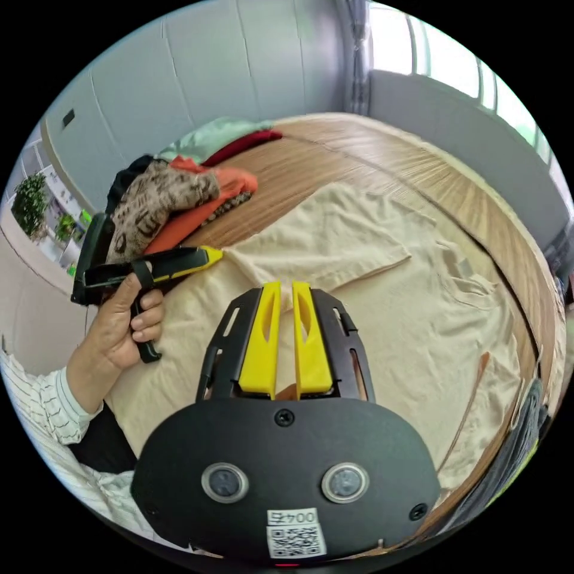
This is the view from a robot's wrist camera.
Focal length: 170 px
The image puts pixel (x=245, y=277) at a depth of 21.8 centimeters.
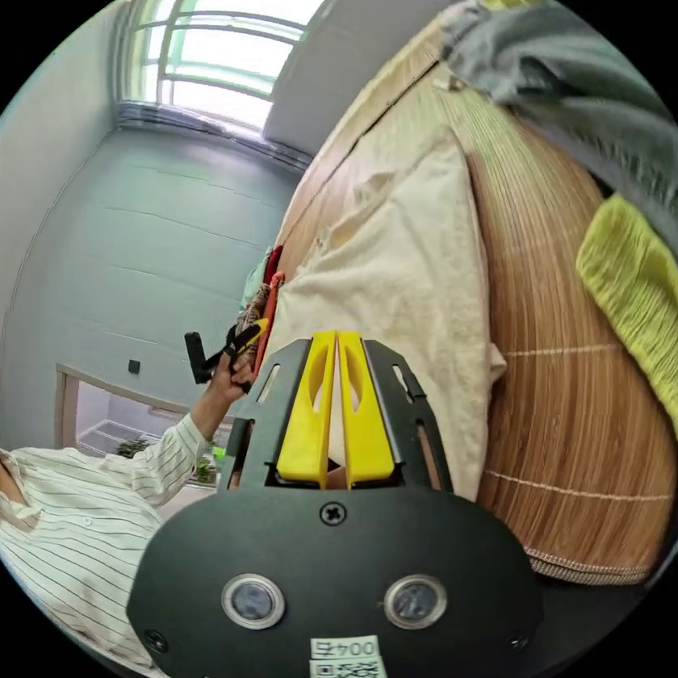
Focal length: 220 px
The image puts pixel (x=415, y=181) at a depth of 21.7 centimeters.
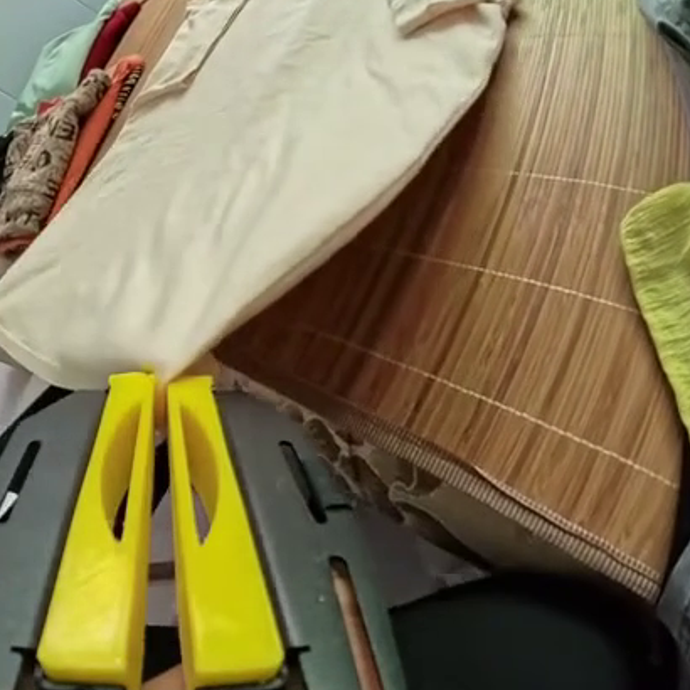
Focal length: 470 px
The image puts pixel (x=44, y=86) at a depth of 95.1 centimeters.
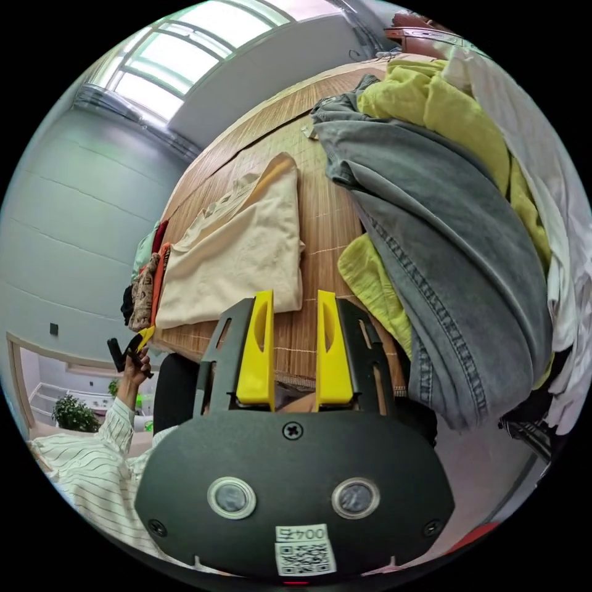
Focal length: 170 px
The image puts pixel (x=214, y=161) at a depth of 74.9 centimeters.
